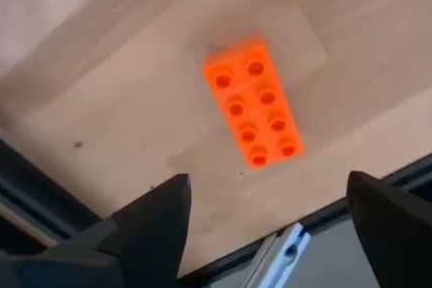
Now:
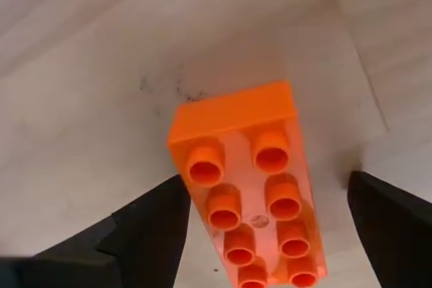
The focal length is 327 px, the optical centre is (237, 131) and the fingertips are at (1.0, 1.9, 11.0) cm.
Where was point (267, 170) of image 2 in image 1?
[254, 75]
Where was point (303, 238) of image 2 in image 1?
[282, 118]
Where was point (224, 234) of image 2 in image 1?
[241, 123]
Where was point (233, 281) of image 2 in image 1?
[246, 157]
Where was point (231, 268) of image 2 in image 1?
[244, 147]
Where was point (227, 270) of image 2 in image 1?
[245, 149]
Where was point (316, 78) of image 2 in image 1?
[280, 30]
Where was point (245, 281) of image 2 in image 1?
[254, 155]
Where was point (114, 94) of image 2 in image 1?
[171, 53]
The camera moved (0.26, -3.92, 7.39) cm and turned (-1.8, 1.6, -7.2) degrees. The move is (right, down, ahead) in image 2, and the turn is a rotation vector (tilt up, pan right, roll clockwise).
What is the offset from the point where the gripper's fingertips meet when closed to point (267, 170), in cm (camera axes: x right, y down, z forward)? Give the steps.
Match in image 1: (254, 75)
Lens distortion: small
With the camera's turn undone = (254, 75) rotated by (1.8, -1.6, 7.2) degrees = (253, 66)
Shift in y = 66 − 170 = -104 px
Pixels from centre = 66 − 131 = -65 px
Depth = (focal length × move down − pixels from centre × move ahead) ÷ shift = (327 × (-3.92) − (-65) × 7.39) ÷ (-104) = (-1281.84 − (-480.35)) ÷ (-104) = -801.49 ÷ (-104) = 7.7 cm
Right of the camera = (x − centre x) × depth ÷ focal length = (267 − 237) × 7.7 ÷ 327 = 0.7 cm
Down from the camera = (y − centre y) × depth ÷ focal length = (170 − 131) × 7.7 ÷ 327 = 0.9 cm
Offset = (right, down, depth) − fingertips = (0.7, 0.9, 7.7) − (1.0, 1.9, 11.0) = (-0.3, -1.0, -3.3) cm
Between the fingers? no
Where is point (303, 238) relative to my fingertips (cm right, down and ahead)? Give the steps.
Match in image 1: (282, 118)
Lens distortion: small
With the camera's turn undone = (282, 118) rotated by (1.8, -1.6, 7.2) degrees = (275, 113)
Shift in y = 113 − 238 = -125 px
Pixels from centre = 113 − 131 = -18 px
Depth = (focal length × move down − pixels from centre × move ahead) ÷ shift = (327 × (-3.92) − (-18) × 7.39) ÷ (-125) = (-1281.84 − (-133.02)) ÷ (-125) = -1148.82 ÷ (-125) = 9.2 cm
Right of the camera = (x − centre x) × depth ÷ focal length = (303 − 237) × 9.2 ÷ 327 = 1.9 cm
Down from the camera = (y − centre y) × depth ÷ focal length = (238 − 131) × 9.2 ÷ 327 = 3.0 cm
Offset = (right, down, depth) − fingertips = (1.9, 3.0, 9.2) − (1.0, 1.9, 11.0) = (0.9, 1.1, -1.8) cm
Between the fingers? yes
